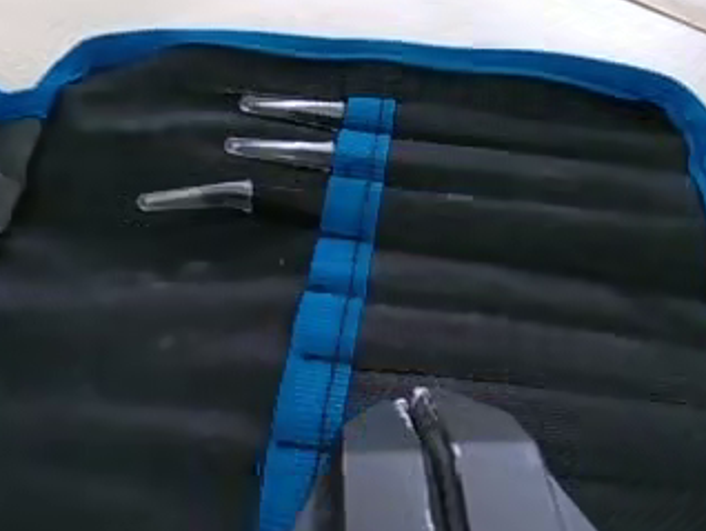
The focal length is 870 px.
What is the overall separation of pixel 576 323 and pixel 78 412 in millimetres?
98

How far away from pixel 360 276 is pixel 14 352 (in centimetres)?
7.1

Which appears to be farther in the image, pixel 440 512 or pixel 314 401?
pixel 314 401

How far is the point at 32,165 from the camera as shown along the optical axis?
8.24 inches

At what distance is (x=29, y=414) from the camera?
159mm

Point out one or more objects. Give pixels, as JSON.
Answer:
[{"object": "blue band", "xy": [327, 314]}]

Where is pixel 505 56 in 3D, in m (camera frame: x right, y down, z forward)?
(0.039, -0.054, 0.234)

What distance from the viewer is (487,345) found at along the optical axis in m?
0.166

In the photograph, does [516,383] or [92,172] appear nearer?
[516,383]

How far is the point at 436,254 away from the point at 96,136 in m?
0.090

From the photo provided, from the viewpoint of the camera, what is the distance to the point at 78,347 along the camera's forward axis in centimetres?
17.1

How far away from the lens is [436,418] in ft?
0.268

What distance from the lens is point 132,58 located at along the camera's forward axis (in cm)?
23.4

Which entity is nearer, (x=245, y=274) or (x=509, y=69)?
(x=245, y=274)

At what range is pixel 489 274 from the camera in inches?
7.18

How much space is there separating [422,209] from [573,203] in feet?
0.111

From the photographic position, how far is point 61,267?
18.7 centimetres

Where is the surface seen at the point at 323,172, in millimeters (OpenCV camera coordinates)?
(-7, -21, 203)
